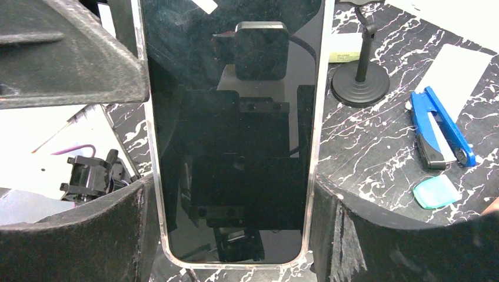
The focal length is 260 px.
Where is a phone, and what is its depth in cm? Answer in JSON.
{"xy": [234, 106], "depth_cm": 10.4}
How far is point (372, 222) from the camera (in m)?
0.069
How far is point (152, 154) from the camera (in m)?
0.112
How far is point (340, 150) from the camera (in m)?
0.479
